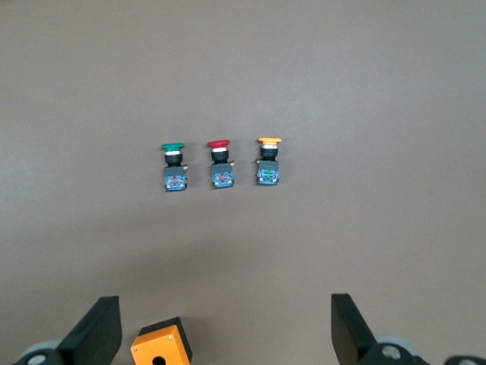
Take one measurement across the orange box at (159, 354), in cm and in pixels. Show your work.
Real span ≈ 9.0 cm
Opposite edges: (135, 362), (189, 345)
Span in the image = √((189 − 135)² + (362 − 345)²) = 57 px
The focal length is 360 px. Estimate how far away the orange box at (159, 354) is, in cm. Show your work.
Depth = focal length × real span / span in the image = 360 × 9.0 / 57 = 56.8 cm
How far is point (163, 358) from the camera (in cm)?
57.3
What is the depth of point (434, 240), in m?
0.63
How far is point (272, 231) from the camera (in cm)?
62.3
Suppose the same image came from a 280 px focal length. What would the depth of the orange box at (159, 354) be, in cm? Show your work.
Depth = focal length × real span / span in the image = 280 × 9.0 / 57 = 44.2 cm
